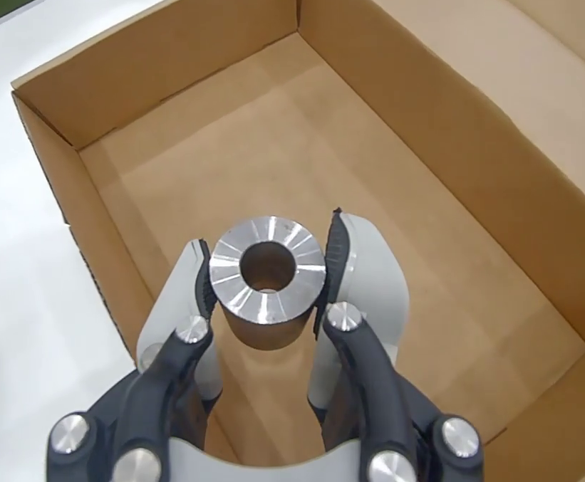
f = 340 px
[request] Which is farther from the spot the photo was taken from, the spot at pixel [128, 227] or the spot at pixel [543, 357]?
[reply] spot at pixel [128, 227]
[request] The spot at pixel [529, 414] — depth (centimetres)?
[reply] 17.9
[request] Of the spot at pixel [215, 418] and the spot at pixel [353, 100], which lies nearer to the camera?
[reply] spot at pixel [215, 418]
